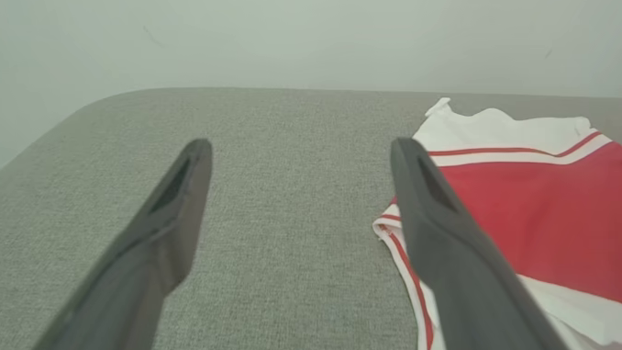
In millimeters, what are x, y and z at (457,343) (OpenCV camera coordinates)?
(24, 28, 77)

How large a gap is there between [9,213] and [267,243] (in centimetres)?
20.7

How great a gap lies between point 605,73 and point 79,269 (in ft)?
2.37

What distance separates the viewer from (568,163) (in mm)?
352

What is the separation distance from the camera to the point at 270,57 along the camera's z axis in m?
0.67

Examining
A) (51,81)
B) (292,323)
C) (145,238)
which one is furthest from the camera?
(51,81)

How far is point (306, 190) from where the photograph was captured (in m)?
0.33

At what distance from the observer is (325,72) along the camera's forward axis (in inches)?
26.76

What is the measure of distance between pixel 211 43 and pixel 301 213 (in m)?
0.45

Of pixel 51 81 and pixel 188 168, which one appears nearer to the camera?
pixel 188 168

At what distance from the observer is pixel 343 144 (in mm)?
384

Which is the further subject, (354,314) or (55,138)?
(55,138)

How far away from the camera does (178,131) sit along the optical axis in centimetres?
42.2

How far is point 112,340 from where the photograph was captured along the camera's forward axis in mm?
64

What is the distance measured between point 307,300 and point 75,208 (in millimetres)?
193

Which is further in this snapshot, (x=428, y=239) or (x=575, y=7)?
(x=575, y=7)

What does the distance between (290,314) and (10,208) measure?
9.63 inches

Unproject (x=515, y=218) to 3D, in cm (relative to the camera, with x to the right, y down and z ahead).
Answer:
(13.5, 2.8, 30.2)

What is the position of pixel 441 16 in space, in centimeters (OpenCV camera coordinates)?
(18.7, -22.7, 62.7)

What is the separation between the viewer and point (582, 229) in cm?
29.3

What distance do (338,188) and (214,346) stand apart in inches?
5.60

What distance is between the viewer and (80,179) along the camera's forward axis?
1.186 feet

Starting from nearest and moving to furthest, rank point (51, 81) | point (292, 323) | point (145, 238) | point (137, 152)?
point (145, 238)
point (292, 323)
point (137, 152)
point (51, 81)
